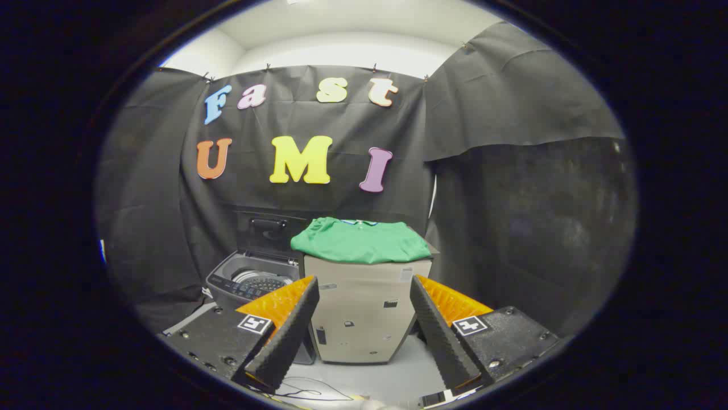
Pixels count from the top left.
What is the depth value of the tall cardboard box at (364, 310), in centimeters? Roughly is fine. around 46 centimeters
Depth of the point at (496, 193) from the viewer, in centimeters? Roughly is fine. around 58 centimeters
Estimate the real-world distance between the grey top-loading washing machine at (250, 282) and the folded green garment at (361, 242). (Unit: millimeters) around 510 millimeters
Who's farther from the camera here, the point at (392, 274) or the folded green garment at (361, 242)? the folded green garment at (361, 242)
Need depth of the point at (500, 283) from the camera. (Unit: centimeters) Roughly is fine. around 50 centimeters
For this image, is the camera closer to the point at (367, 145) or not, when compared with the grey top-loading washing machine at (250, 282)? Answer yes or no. no
